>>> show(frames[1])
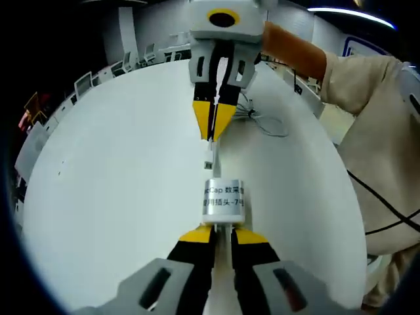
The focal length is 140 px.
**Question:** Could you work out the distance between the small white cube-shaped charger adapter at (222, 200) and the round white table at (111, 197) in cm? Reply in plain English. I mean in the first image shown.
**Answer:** distance from the small white cube-shaped charger adapter at (222, 200) to the round white table at (111, 197) is roughly 15.6 cm

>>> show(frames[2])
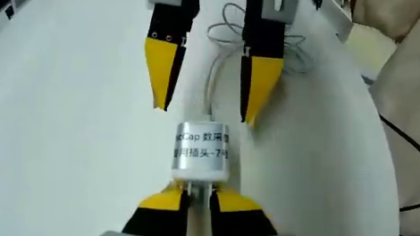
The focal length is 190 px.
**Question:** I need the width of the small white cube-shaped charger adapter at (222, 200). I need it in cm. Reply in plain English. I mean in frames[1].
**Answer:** The span of the small white cube-shaped charger adapter at (222, 200) from edge to edge is 3.2 cm.

